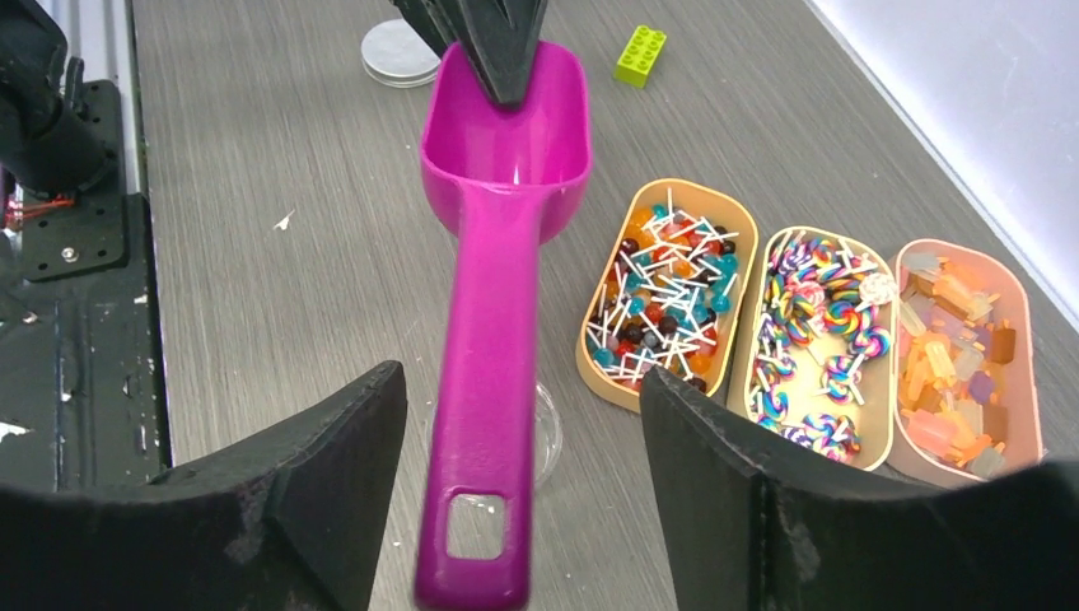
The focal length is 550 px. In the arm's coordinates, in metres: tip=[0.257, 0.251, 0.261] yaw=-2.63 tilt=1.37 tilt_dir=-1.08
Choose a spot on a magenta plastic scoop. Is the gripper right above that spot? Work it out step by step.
Magenta plastic scoop: at (507, 158)
Going straight down, the gripper lands at: (521, 379)
Error right in the image: about -0.003 m
Error up in the image: about 0.106 m
Image right, in the arm's axes = (cos(yaw), sin(yaw)) = (cos(-2.63), sin(-2.63)) = (-0.872, -0.490)
Image up, in the arm's axes = (-sin(yaw), cos(yaw)) = (0.490, -0.872)
Move = error right * image right + error up * image up = -0.003 * (-0.872, -0.490) + 0.106 * (0.490, -0.872) = (0.055, -0.091) m
New position = tip + move = (0.257, 0.251) + (0.055, -0.091) = (0.312, 0.160) m
Distance to move = sqrt(0.055^2 + (-0.091)^2) = 0.106 m
Lined up (within 0.02 m)? 0.106 >= 0.02, so no
